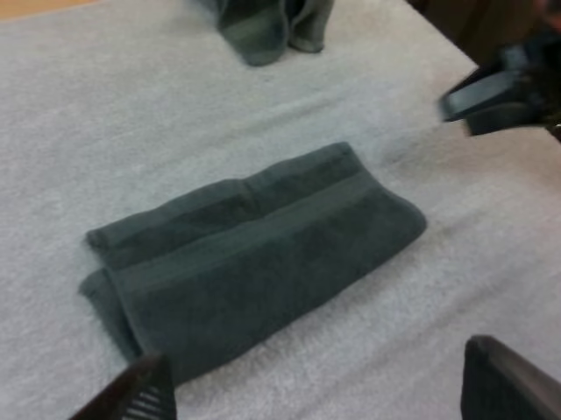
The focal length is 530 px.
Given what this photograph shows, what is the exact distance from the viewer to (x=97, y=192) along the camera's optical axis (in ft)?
1.48

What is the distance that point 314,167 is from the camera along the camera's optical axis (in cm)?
52.5

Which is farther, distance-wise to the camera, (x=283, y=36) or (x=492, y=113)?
(x=283, y=36)

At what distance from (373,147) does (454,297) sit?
17.8 centimetres

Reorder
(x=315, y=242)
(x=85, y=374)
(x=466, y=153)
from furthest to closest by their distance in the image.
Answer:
1. (x=466, y=153)
2. (x=315, y=242)
3. (x=85, y=374)

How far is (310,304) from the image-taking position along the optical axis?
43.8 centimetres

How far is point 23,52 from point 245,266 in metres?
0.30

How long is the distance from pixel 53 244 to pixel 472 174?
41.9 centimetres

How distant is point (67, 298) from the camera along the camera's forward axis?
393 mm

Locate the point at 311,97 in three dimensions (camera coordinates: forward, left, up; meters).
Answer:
(0.584, -0.022, 0.133)

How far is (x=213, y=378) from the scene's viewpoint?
0.39 metres

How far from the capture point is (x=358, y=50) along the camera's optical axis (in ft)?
2.14

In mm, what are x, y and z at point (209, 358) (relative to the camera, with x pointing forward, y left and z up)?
(393, 60, -102)

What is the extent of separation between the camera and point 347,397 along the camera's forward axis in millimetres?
404

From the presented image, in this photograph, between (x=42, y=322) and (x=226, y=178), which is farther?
(x=226, y=178)

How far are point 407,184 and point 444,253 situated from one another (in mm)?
83

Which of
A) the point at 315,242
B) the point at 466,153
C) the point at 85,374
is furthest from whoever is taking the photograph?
the point at 466,153

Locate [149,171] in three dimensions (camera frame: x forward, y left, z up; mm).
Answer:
(475, 126, 43)

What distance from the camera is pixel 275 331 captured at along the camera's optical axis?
0.42 meters

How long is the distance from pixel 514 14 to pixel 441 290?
3.489 feet

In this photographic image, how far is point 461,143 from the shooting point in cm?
60.3

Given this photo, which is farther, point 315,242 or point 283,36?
point 283,36

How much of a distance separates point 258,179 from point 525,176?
12.16 inches
